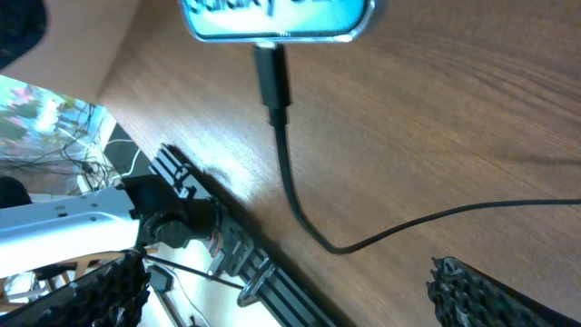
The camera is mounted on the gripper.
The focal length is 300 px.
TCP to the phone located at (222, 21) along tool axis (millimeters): 24
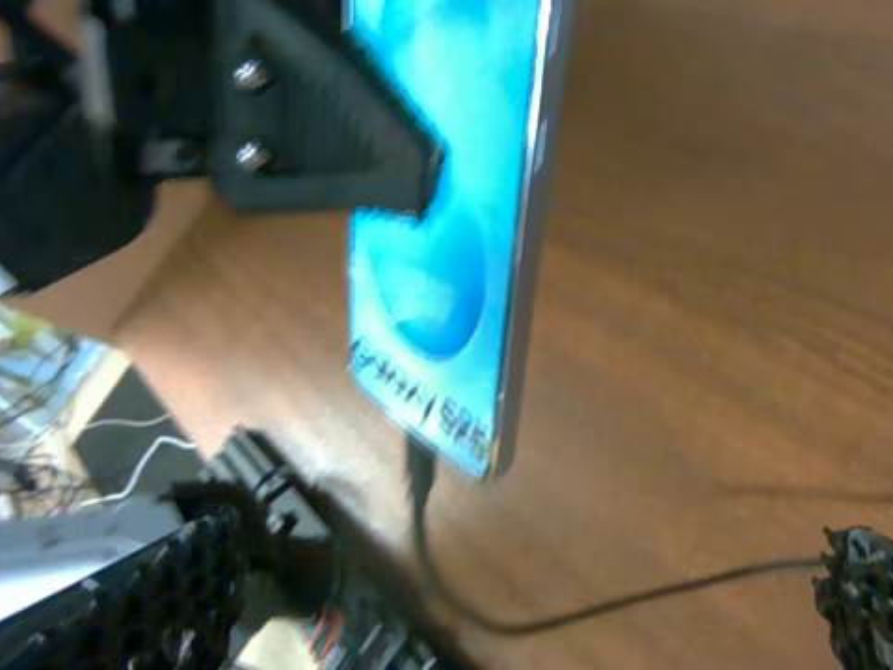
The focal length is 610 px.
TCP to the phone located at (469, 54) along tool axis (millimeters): 64
